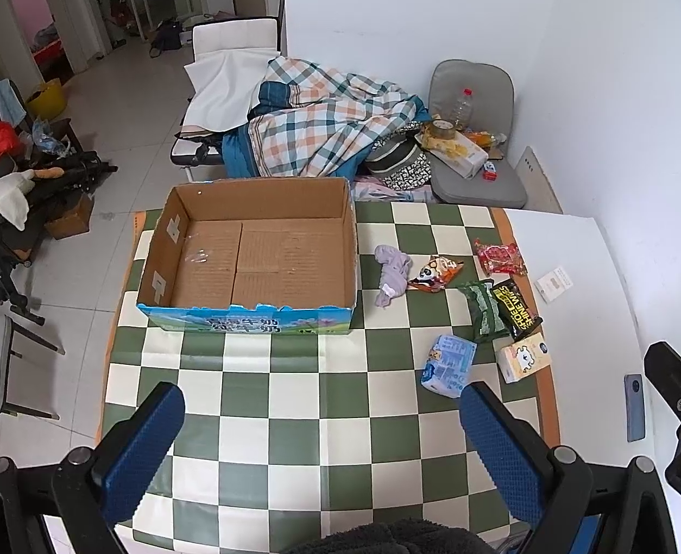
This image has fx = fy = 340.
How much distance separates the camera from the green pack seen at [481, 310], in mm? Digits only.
553

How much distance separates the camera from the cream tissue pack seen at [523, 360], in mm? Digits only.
513

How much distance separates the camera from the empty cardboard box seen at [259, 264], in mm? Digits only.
595

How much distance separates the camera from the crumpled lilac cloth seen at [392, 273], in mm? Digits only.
567

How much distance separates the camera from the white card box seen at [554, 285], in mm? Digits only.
621

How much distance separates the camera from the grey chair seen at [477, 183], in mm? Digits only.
1153

